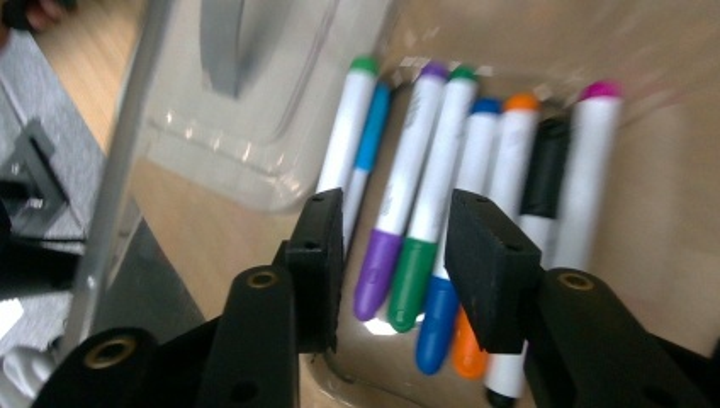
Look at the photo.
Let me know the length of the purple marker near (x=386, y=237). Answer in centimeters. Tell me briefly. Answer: From one end to the other, the purple marker near (x=386, y=237) is roughly 13.6cm.
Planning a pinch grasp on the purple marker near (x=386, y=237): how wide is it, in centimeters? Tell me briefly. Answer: The purple marker near (x=386, y=237) has a width of 1.4cm.
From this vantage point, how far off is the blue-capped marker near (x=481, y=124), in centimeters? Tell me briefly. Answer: Measured from the camera, the blue-capped marker near (x=481, y=124) is 17.8cm away.
